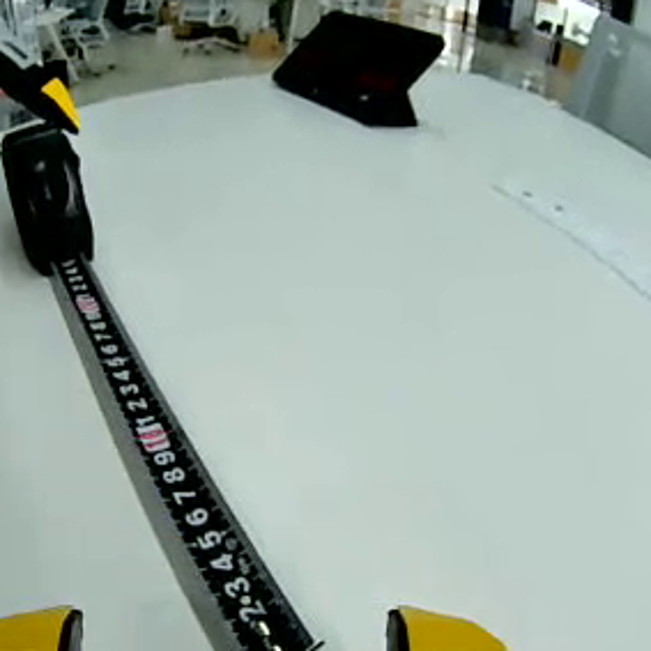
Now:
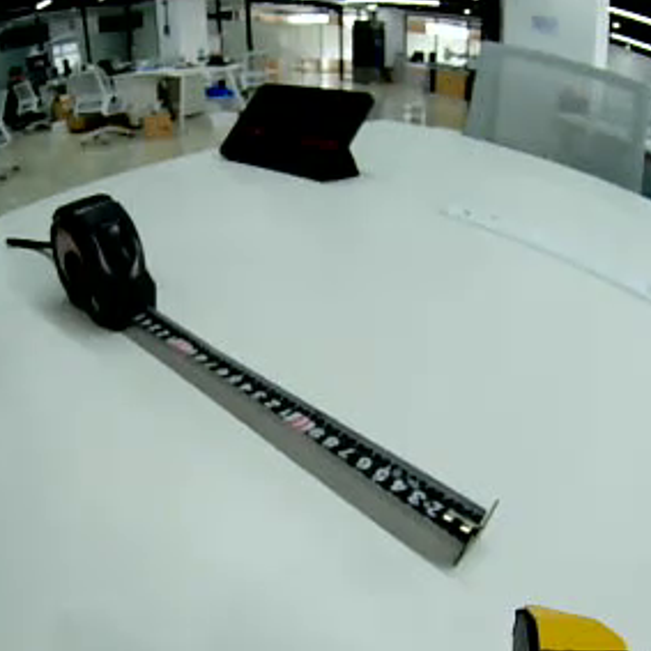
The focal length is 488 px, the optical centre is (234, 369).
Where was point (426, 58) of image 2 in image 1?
[553, 29]
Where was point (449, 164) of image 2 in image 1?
[530, 136]
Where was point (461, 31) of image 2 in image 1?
[592, 10]
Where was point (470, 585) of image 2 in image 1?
out of view
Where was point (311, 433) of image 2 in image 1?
[156, 457]
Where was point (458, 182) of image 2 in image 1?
[532, 158]
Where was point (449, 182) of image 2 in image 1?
[520, 156]
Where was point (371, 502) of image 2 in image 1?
[188, 569]
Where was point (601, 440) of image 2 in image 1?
[566, 568]
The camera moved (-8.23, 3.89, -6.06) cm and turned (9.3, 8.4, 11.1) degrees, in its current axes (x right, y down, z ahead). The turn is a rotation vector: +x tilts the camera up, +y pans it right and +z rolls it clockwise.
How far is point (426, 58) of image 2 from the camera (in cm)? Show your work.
Match in image 1: (553, 29)
Lens distortion: too large to triangulate
Estimated depth ≈ 466.6 cm
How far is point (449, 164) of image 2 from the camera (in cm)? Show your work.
Match in image 1: (530, 136)
Lens distortion: too large to triangulate
Estimated depth ≈ 64.5 cm
